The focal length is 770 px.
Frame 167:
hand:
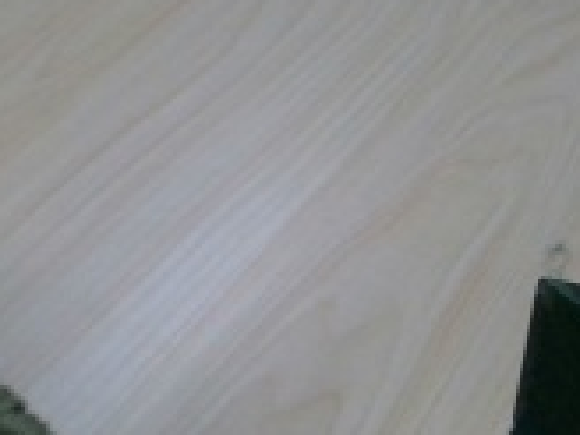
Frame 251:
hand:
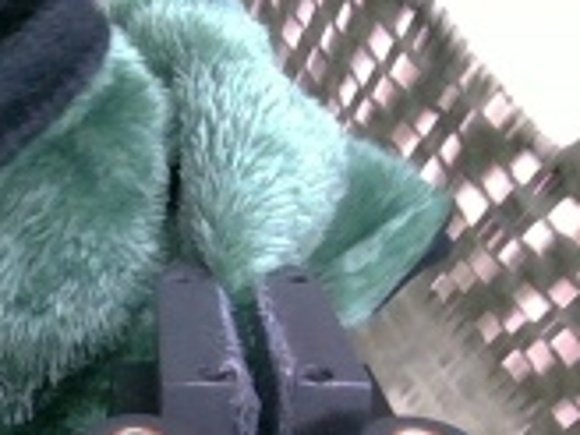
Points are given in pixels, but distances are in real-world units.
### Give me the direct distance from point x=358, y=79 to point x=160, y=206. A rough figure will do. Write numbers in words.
One hundred two millimetres

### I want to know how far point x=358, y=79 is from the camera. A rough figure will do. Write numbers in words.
Two hundred eight millimetres

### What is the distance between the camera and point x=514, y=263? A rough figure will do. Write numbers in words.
One hundred ninety-seven millimetres

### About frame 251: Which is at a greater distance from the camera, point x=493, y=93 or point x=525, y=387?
Point x=525, y=387

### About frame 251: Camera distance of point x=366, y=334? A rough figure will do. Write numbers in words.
Two hundred seventeen millimetres

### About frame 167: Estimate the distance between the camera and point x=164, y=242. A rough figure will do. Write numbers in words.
Two hundred ninety-two millimetres

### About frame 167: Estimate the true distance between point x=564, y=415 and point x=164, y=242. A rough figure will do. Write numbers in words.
Two hundred fourteen millimetres

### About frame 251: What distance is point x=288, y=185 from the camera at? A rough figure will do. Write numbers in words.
One hundred nineteen millimetres

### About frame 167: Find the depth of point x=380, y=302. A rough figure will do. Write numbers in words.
Two hundred ninety millimetres

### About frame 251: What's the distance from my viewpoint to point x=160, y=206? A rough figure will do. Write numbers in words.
One hundred nineteen millimetres

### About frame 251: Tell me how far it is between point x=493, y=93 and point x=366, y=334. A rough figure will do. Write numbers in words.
Seventy-four millimetres

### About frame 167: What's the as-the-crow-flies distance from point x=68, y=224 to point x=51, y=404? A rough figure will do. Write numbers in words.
Seventy-five millimetres

